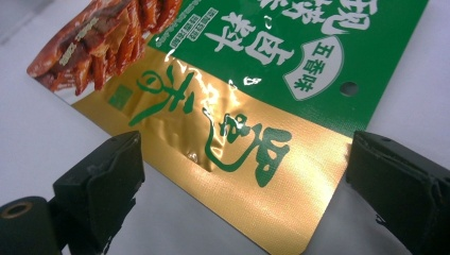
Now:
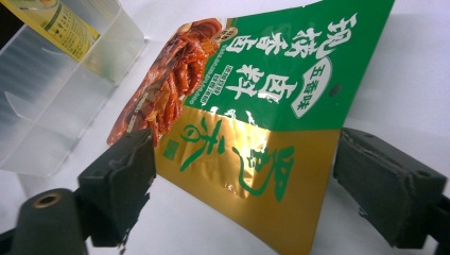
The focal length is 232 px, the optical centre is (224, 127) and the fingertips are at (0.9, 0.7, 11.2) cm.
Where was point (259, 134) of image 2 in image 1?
[237, 98]
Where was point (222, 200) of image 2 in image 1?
[180, 169]
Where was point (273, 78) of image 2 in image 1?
[265, 36]
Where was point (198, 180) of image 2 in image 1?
[153, 140]
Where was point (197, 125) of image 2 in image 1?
[161, 74]
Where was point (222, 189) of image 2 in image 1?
[182, 156]
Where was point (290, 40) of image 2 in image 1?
[292, 0]
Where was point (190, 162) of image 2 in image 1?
[144, 116]
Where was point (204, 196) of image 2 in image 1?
[156, 161]
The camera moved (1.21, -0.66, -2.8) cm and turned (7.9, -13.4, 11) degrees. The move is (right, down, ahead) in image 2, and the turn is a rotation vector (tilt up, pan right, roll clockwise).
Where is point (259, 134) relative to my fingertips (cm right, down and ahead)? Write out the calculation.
Same point in image 1: (237, 98)
Lens distortion: small
Corrected for the turn = (237, 98) rotated by (-7.9, 13.4, -11) degrees = (290, 122)
Shift in x = 290 - 259 = 31 px
Pixels from centre = 290 - 224 = 66 px
Depth = (focal length * move right - pixels from centre * move ahead) / shift = (232 * 1.21 - 66 * (-2.8)) / 31 = (280.72 - (-184.8)) / 31 = 465.52 / 31 = 15.0 cm
Right of the camera = (x - centre x) * depth / focal length = (259 - 224) * 15.0 / 232 = 2.3 cm
Down from the camera = (y - centre y) * depth / focal length = (134 - 127) * 15.0 / 232 = 0.5 cm
Offset = (right, down, depth) - fingertips = (2.3, 0.5, 15.0) - (0.9, 0.7, 11.2) = (1.4, -0.2, 3.8) cm
Between the fingers? no
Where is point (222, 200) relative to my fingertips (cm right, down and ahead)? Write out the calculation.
Same point in image 1: (180, 169)
Lens distortion: small
Corrected for the turn = (180, 169) rotated by (-7.9, 13.4, -11) degrees = (246, 205)
Shift in x = 246 - 222 = 24 px
Pixels from centre = 246 - 224 = 22 px
Depth = (focal length * move right - pixels from centre * move ahead) / shift = (232 * 1.21 - 22 * (-2.8)) / 24 = (280.72 - (-61.6)) / 24 = 342.32 / 24 = 14.3 cm
Right of the camera = (x - centre x) * depth / focal length = (222 - 224) * 14.3 / 232 = -0.1 cm
Down from the camera = (y - centre y) * depth / focal length = (200 - 127) * 14.3 / 232 = 4.5 cm
Offset = (right, down, depth) - fingertips = (-0.1, 4.5, 14.3) - (0.9, 0.7, 11.2) = (-1.0, 3.8, 3.1) cm
Between the fingers? no
